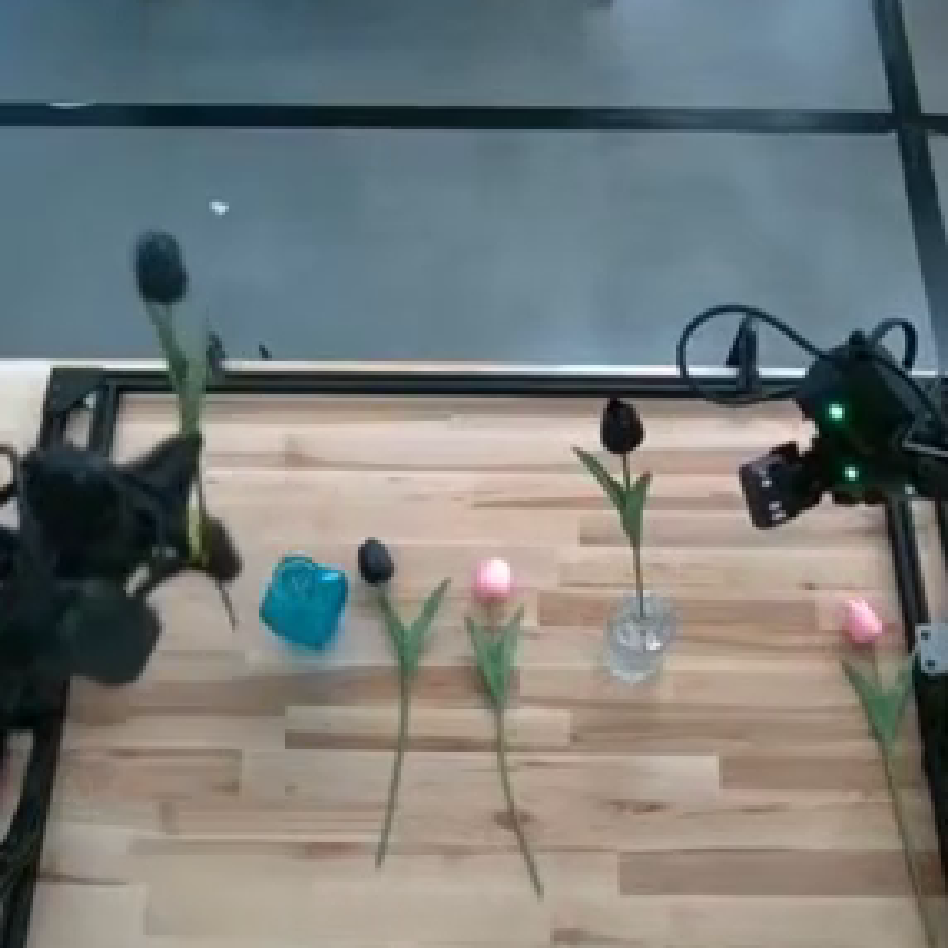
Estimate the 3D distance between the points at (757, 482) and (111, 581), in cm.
49.7
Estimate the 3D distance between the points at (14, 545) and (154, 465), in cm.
13.1
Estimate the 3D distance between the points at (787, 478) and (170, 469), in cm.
48.0
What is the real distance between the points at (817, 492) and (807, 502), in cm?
1.2
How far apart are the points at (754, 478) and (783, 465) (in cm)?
2.7
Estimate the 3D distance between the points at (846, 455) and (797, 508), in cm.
5.7
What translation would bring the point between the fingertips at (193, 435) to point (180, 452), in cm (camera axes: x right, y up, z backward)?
-0.4, -1.4, 2.0
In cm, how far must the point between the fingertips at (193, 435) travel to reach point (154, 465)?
4.2
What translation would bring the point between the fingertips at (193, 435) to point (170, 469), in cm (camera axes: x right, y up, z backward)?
-0.8, -2.7, 3.3
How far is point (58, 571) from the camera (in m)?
0.69
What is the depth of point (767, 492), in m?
0.85
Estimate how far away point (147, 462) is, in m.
0.76
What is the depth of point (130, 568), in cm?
72.4
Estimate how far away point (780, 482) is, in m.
0.85
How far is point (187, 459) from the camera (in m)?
0.77
